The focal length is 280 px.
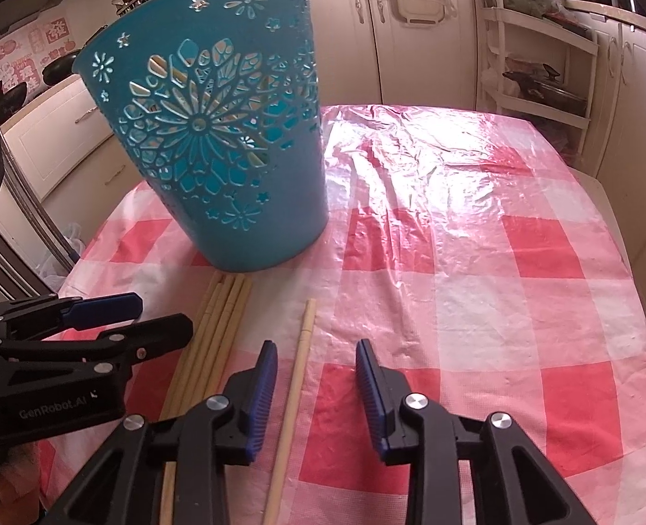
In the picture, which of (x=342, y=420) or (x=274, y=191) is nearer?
(x=342, y=420)

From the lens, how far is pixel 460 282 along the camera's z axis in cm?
14.4

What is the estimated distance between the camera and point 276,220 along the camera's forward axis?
15.2 cm

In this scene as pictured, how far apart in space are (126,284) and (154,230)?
0.207 feet

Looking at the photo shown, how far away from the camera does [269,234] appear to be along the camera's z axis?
15.6cm

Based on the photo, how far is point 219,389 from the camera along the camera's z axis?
0.404 feet

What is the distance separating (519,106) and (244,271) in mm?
897

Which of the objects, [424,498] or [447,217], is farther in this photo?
[447,217]

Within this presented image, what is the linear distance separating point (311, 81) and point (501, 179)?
0.176m

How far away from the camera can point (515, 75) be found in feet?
1.848

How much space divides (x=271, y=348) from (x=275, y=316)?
0.113 ft

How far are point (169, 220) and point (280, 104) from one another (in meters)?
0.179

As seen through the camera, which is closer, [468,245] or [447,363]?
[447,363]

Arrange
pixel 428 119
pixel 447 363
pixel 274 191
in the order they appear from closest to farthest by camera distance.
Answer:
1. pixel 447 363
2. pixel 274 191
3. pixel 428 119

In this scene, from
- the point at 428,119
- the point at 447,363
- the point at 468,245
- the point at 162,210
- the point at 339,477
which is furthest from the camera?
the point at 428,119

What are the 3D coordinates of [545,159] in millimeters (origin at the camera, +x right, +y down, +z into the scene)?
(228, -109, 210)

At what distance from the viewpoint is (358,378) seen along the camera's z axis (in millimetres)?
113

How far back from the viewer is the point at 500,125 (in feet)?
0.867

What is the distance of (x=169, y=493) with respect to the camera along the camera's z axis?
84mm

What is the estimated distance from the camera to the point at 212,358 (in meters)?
0.136

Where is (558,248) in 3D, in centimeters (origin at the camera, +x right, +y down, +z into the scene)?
(16.0, -1.3, 14.4)

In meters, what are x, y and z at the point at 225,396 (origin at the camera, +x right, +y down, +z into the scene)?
(-0.030, 0.042, 0.078)

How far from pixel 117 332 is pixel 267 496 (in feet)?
0.313
